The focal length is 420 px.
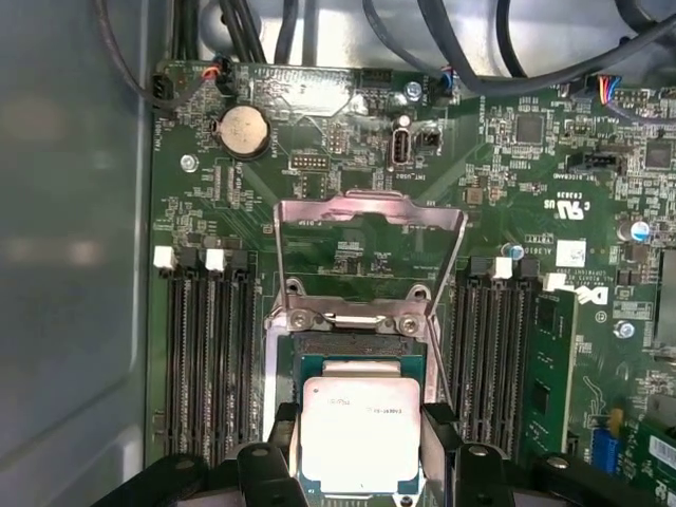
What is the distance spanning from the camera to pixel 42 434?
123 mm

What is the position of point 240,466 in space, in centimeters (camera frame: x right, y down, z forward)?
(-2.3, 5.1, 10.2)

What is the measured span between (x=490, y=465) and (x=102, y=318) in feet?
0.45

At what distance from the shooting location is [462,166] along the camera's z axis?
0.603 ft

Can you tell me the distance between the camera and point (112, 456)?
6.59 inches

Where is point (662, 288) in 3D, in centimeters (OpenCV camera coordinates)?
(14.6, 1.3, 18.5)

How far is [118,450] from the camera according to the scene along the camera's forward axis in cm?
17.2

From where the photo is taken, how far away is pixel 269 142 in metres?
0.18

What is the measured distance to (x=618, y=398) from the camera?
18.9 cm

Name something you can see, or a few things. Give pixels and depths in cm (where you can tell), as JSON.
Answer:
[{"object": "round coin battery", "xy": [242, 131], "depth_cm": 17.5}, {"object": "metal load plate", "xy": [371, 206]}, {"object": "socket", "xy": [357, 343], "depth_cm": 16.4}, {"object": "cpu", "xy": [360, 435], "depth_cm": 15.1}, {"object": "green motherboard", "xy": [528, 202], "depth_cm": 18.5}]

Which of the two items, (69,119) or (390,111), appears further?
(390,111)

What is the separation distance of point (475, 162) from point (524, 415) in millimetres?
114

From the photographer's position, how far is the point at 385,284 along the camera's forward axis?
18.6cm

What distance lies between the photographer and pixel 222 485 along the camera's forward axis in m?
0.10

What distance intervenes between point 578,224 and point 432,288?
0.234ft

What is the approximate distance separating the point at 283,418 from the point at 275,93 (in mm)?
132

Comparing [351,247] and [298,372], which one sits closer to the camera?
[298,372]

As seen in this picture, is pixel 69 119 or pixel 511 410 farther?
pixel 511 410
